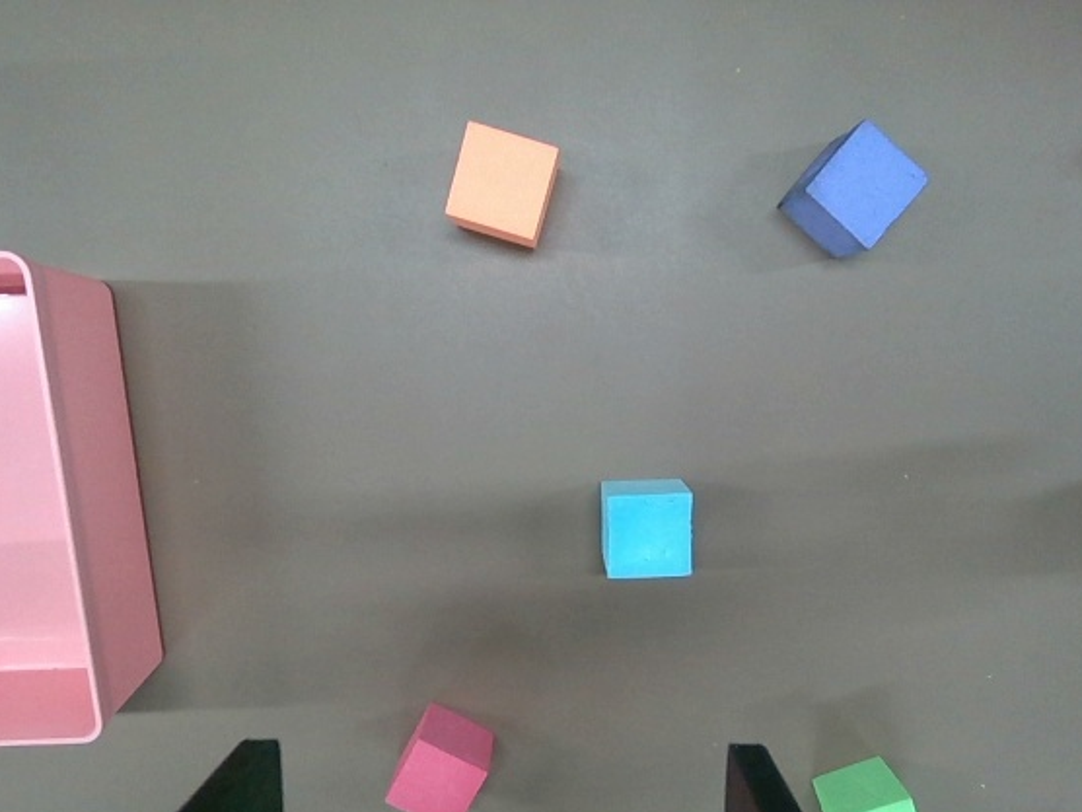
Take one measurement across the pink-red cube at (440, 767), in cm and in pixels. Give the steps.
Physical size ≈ 6.2 cm
Opposite edges: (404, 750), (479, 787)
Size in pixels = √((479 - 404)² + (787 - 750)²) = 84 px
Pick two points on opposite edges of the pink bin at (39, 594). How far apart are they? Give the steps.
Physical size ≈ 31.3 cm
Opposite edges: (44, 267), (44, 742)
Size in pixels = 742 - 267 = 475 px
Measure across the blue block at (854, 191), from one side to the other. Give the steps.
Physical size ≈ 6.5 cm
Opposite edges: (817, 157), (890, 225)
Size in pixels = √((890 - 817)² + (225 - 157)²) = 100 px
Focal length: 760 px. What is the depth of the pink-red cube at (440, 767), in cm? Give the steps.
Distance from the camera = focal length · physical size / size in pixels = 760 · 6.2 / 84 = 56.1 cm
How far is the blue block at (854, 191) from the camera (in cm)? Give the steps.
Distance from the camera = focal length · physical size / size in pixels = 760 · 6.5 / 100 = 49.4 cm
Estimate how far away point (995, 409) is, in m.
0.575
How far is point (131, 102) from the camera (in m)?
0.526
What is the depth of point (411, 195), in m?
0.540
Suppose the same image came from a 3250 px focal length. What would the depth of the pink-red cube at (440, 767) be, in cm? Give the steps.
Distance from the camera = focal length · physical size / size in pixels = 3250 · 6.2 / 84 = 239.9 cm
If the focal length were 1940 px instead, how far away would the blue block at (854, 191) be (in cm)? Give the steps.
Distance from the camera = focal length · physical size / size in pixels = 1940 · 6.5 / 100 = 126.1 cm
